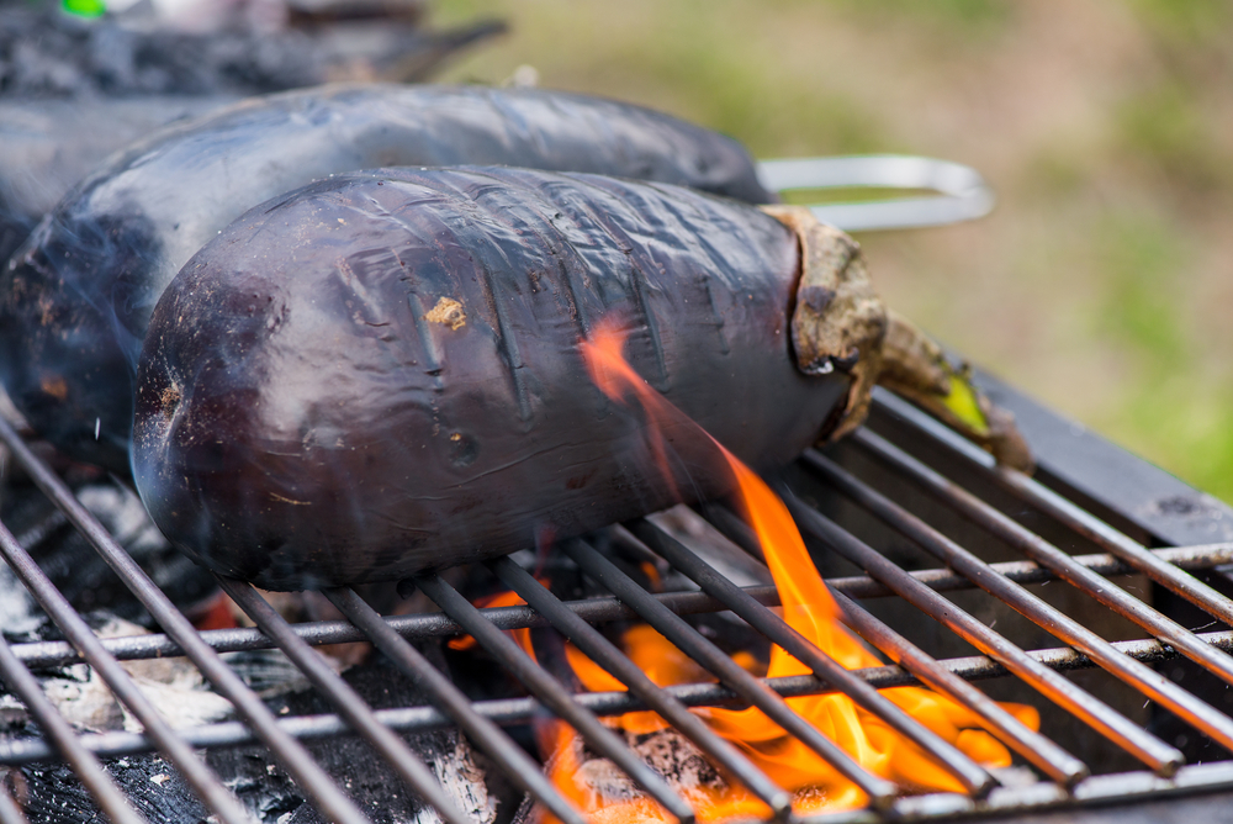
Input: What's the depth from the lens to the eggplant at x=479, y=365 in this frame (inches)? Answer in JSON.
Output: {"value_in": 11.0}
